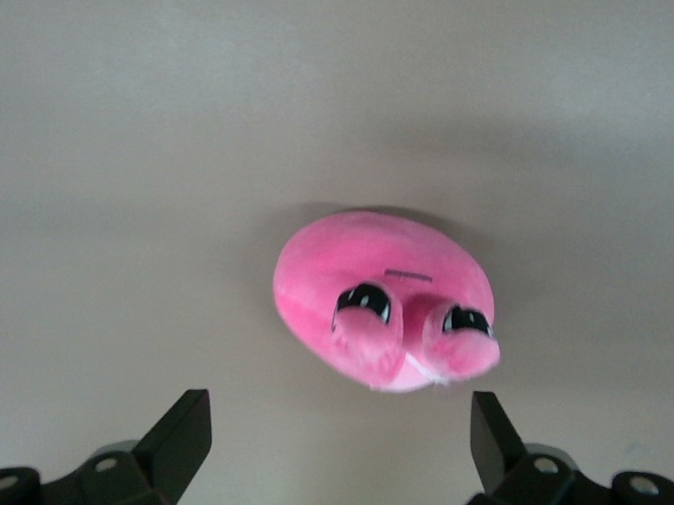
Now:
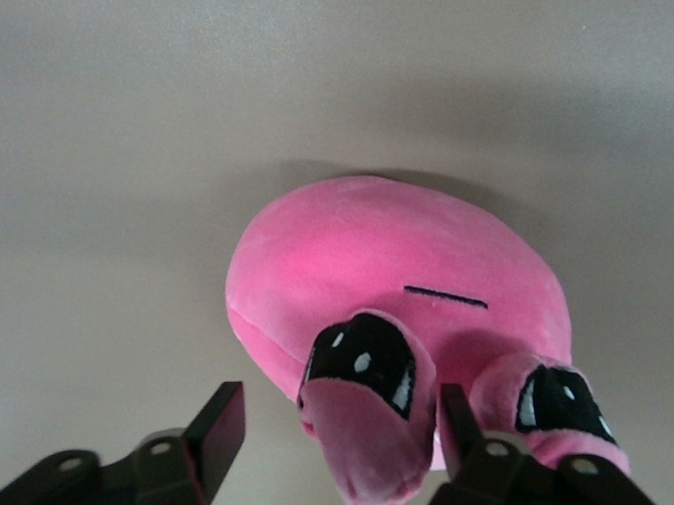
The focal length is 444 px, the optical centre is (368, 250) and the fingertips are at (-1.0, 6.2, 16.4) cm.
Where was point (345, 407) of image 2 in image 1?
[357, 319]
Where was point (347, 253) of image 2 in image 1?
[352, 254]
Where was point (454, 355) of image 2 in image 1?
[414, 305]
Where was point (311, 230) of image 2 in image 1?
[330, 243]
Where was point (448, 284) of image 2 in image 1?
[409, 268]
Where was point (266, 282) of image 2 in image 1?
[304, 274]
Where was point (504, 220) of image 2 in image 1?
[448, 235]
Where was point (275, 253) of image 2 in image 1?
[308, 258]
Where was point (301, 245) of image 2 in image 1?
[324, 252]
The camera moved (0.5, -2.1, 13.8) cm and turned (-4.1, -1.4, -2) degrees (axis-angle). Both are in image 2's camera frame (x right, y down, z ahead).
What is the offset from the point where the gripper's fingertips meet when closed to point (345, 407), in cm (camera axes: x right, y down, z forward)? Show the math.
In image 1: (357, 319)
Lens distortion: small
Without the rotation = (357, 319) rotated by (4.1, 1.4, 2) degrees = (366, 287)
Parallax in y = 287 - 407 = -120 px
Pixels from centre = 287 - 250 = 37 px
Depth = (focal length * move down - pixels from centre * move ahead) / parallax = (444 * (-2.1) - 37 * 13.8) / (-120) = (-932.4 - 510.6) / (-120) = -1443 / (-120) = 12.0 cm
Right of the camera = (x - centre x) * depth / focal length = (345 - 368) * 12.0 / 444 = -0.6 cm
Down from the camera = (y - centre y) * depth / focal length = (407 - 250) * 12.0 / 444 = 4.2 cm
Offset = (right, down, depth) - fingertips = (-0.6, 4.2, 12.0) - (-1.0, 6.2, 16.4) = (0.4, -2.0, -4.4) cm
If I closed now, would that point be between the fingertips? no
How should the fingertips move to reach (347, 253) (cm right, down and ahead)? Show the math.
In image 1: (352, 254)
Lens distortion: small
Without the rotation = (352, 254) rotated by (4.1, 1.4, 2) degrees = (363, 222)
Parallax in y = 222 - 253 = -31 px
Pixels from centre = 222 - 250 = -28 px
Depth = (focal length * move down - pixels from centre * move ahead) / parallax = (444 * (-2.1) - (-28) * 13.8) / (-31) = (-932.4 - (-386.4)) / (-31) = -546 / (-31) = 17.6 cm
Right of the camera = (x - centre x) * depth / focal length = (347 - 368) * 17.6 / 444 = -0.8 cm
Down from the camera = (y - centre y) * depth / focal length = (253 - 250) * 17.6 / 444 = 0.1 cm
Offset = (right, down, depth) - fingertips = (-0.8, 0.1, 17.6) - (-1.0, 6.2, 16.4) = (0.2, -6.1, 1.2) cm
If I closed now, would that point be between the fingertips? no
